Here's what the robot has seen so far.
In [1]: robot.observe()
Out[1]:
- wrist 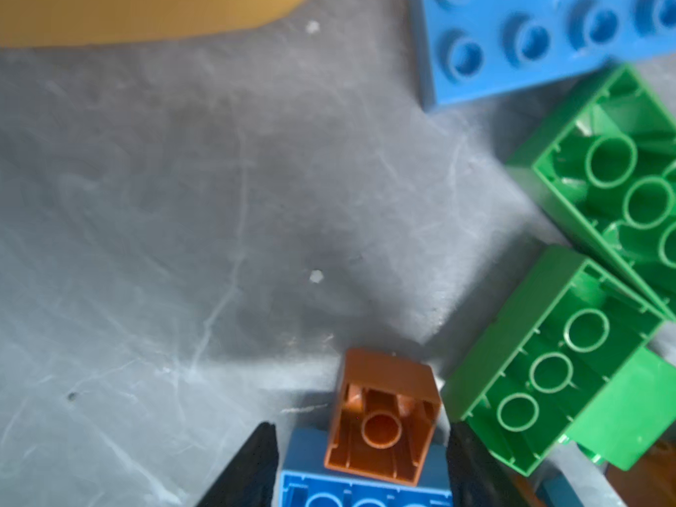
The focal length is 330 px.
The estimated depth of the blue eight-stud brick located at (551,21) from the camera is 0.077 m.
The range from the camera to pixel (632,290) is 0.091 m.
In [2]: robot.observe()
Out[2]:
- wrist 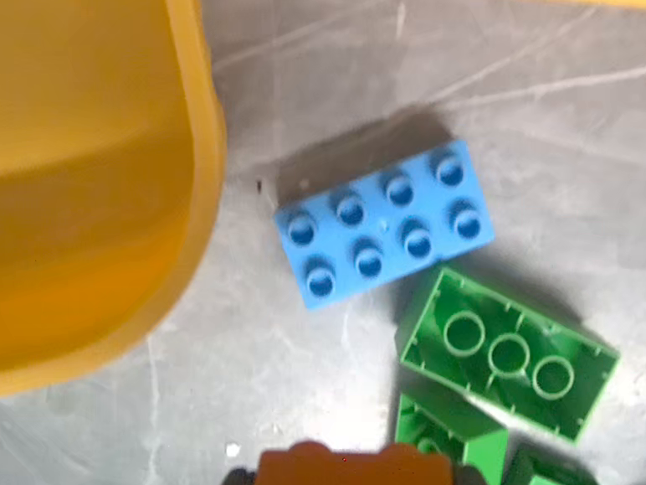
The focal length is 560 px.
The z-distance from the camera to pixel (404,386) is 0.205 m.
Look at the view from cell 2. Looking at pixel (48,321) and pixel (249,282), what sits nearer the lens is pixel (48,321).
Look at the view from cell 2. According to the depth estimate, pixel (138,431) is 0.213 m from the camera.
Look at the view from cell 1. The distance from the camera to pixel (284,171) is 0.111 m.
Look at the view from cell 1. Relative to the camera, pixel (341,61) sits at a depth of 0.101 m.
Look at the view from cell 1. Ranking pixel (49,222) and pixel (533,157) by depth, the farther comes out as pixel (49,222).
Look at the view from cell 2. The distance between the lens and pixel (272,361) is 0.205 m.
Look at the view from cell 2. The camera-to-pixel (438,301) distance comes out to 0.184 m.
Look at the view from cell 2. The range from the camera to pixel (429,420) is 0.192 m.
